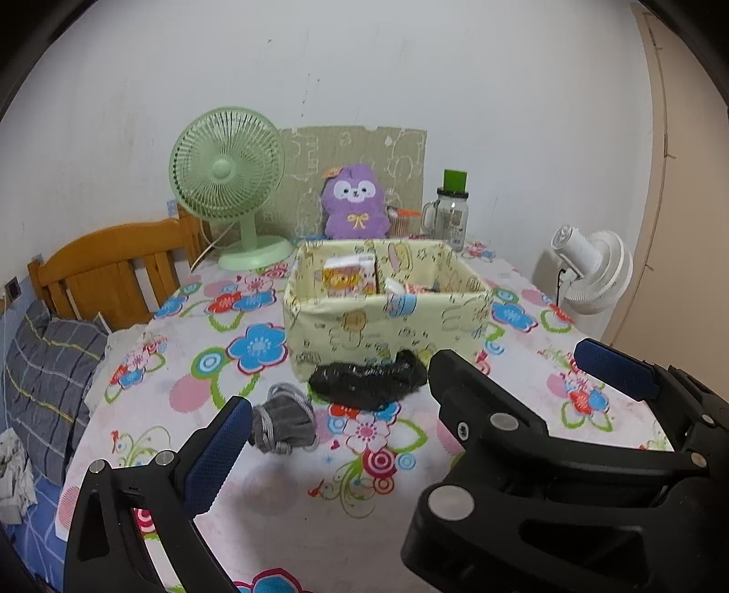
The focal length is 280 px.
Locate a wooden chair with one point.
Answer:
(114,269)

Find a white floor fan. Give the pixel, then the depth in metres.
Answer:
[592,274], 0.628 metres

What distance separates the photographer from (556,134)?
1.913 feet

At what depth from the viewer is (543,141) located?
0.598 m

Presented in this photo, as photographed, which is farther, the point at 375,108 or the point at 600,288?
the point at 600,288

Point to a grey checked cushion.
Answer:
(46,379)

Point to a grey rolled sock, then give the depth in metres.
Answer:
(285, 424), 0.205 metres

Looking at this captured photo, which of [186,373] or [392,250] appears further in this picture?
[392,250]

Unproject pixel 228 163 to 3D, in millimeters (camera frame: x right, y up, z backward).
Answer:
(-231, 256, -373)

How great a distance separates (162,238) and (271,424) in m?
0.682

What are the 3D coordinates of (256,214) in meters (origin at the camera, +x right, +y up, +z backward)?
(-0.286, 0.268, -0.647)

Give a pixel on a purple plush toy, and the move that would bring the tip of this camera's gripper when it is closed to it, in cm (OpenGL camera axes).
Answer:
(356, 203), offset (-2.4, 27.9, -43.3)

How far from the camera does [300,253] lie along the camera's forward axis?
32.5 centimetres

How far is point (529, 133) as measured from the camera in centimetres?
58.7

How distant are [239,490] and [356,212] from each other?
1.751 ft

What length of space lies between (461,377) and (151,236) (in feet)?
2.725

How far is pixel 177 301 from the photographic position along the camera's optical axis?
42.9 cm

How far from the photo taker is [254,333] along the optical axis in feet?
1.168

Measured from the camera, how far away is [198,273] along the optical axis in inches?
20.69

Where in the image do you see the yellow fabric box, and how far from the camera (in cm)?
[387, 326], 25.4 cm

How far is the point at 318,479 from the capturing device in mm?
198

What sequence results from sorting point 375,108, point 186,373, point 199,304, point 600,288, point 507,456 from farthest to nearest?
point 600,288 > point 375,108 > point 199,304 > point 186,373 > point 507,456

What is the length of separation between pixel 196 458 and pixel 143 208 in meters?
0.832
